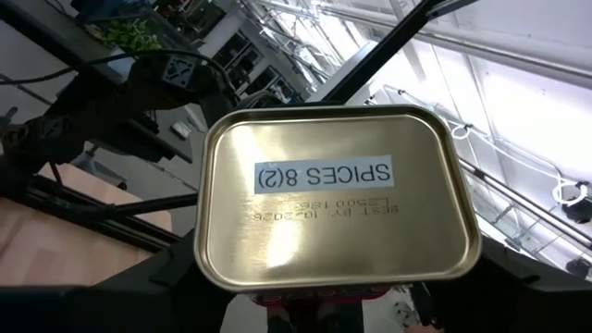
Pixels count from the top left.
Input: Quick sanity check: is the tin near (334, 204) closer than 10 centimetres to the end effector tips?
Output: Yes
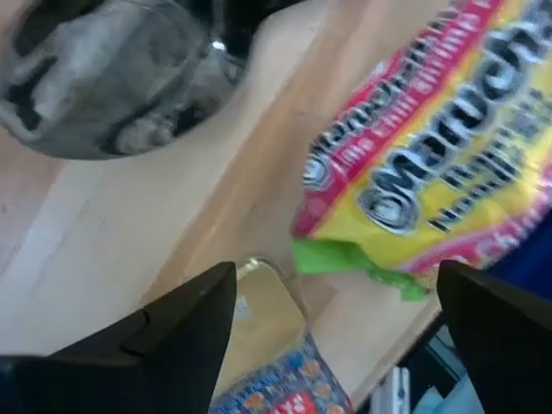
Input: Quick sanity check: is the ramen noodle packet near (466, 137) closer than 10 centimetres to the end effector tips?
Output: Yes
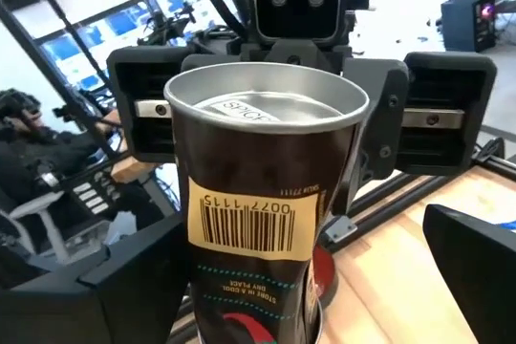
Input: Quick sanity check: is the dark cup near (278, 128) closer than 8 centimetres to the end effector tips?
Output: Yes
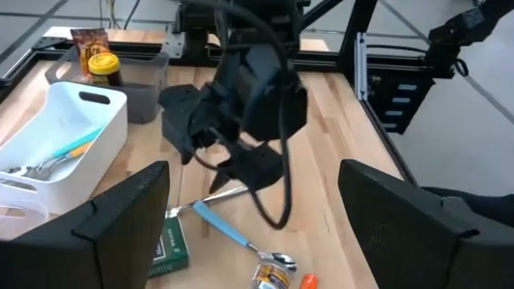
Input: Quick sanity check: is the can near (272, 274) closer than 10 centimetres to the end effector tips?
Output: No
